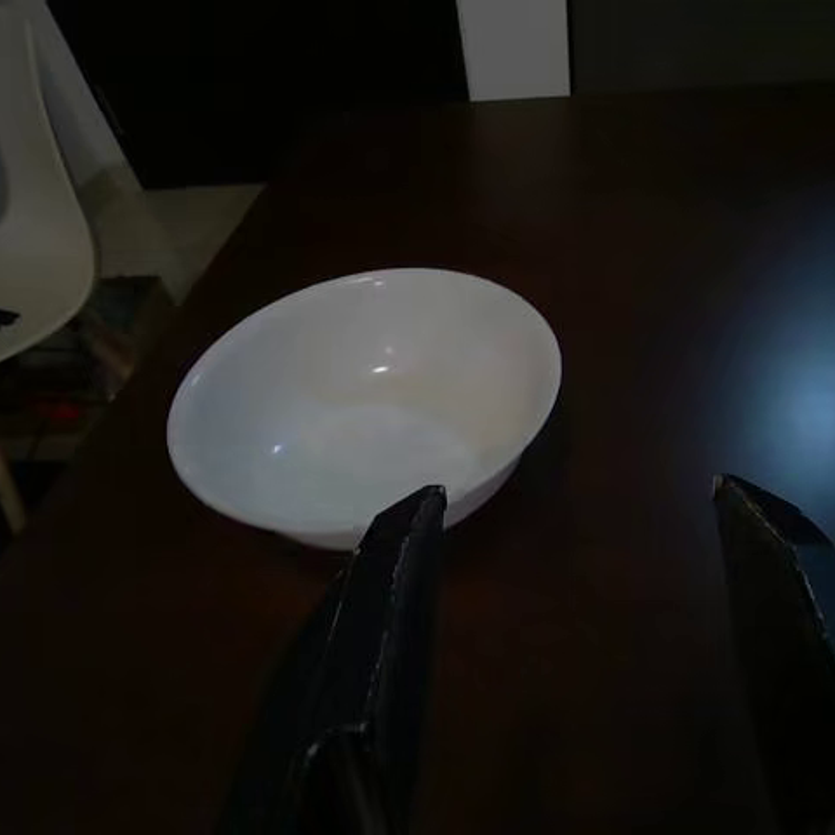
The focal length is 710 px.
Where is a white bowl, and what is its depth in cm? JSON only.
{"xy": [383, 383], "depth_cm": 32.0}
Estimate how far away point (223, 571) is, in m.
0.26
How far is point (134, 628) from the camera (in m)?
0.25
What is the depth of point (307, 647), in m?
0.07
